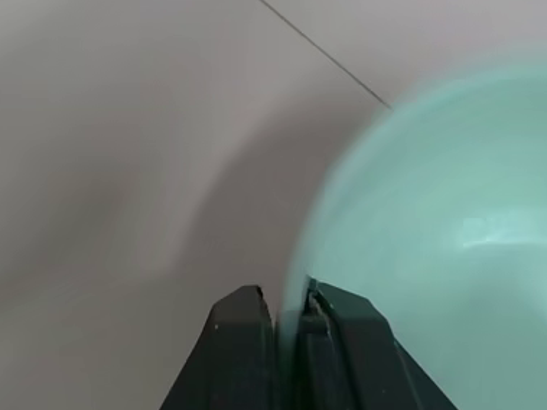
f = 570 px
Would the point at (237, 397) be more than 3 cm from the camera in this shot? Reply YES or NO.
YES
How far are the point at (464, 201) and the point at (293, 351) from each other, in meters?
about 0.064 m
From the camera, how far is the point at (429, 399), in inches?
about 2.6 in
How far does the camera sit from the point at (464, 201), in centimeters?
about 12.6 cm
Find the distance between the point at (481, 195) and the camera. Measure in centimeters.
about 12.6 cm
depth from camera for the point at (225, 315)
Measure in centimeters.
about 7.6 cm
